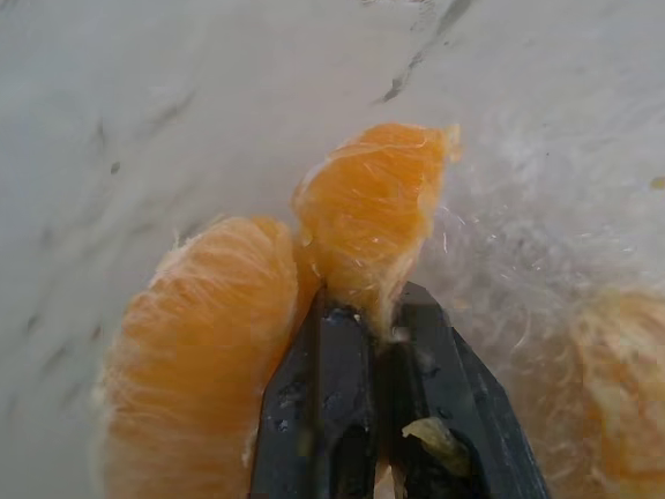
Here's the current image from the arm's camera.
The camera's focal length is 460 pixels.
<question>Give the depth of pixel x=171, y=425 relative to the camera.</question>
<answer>0.072 m</answer>
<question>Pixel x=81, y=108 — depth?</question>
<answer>0.114 m</answer>
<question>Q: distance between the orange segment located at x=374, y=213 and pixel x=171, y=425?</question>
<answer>0.049 m</answer>
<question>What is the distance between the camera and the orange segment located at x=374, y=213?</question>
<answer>0.080 m</answer>
